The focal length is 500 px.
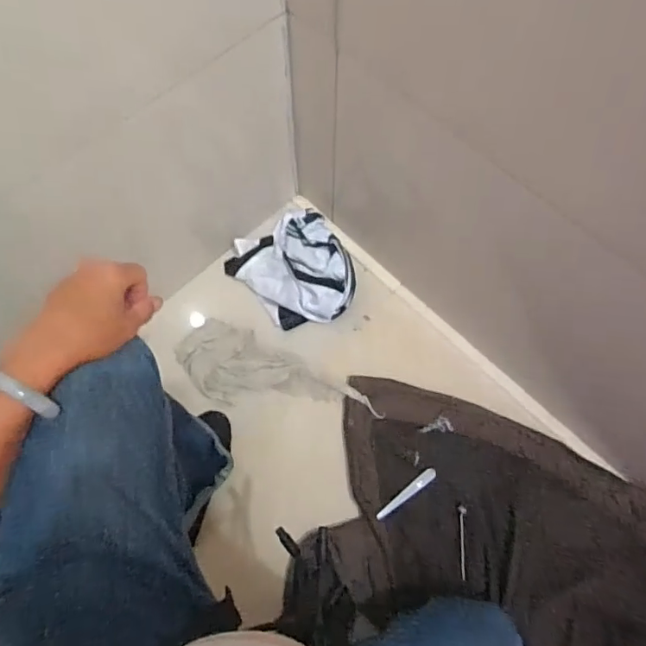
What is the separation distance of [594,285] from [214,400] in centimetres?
65.9

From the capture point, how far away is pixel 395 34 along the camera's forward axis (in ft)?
1.914

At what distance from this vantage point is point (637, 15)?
43.7cm

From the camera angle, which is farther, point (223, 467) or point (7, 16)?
point (223, 467)

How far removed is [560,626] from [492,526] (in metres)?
0.163

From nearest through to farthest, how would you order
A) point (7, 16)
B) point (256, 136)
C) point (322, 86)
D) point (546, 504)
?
point (7, 16), point (322, 86), point (546, 504), point (256, 136)

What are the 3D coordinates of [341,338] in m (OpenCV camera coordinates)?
(0.034, 0.028, 0.927)

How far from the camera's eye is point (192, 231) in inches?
37.16

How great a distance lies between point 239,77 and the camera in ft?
2.870

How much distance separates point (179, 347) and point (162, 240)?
197mm

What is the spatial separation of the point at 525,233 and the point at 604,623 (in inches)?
25.13

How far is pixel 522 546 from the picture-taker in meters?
0.784

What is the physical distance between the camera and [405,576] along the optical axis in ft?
2.519

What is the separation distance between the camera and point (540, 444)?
2.728 feet

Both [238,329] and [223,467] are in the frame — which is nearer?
[223,467]

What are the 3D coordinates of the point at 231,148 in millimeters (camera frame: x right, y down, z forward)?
(-170, -326, 931)

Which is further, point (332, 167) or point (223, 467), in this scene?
point (332, 167)

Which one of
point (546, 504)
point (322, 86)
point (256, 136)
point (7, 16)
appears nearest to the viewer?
point (7, 16)

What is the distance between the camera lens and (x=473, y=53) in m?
0.558

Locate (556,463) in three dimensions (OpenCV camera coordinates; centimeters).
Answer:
(38.7, 23.3, 82.9)

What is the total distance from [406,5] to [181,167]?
0.482 metres

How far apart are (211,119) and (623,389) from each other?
835 millimetres

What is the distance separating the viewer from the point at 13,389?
37.0cm
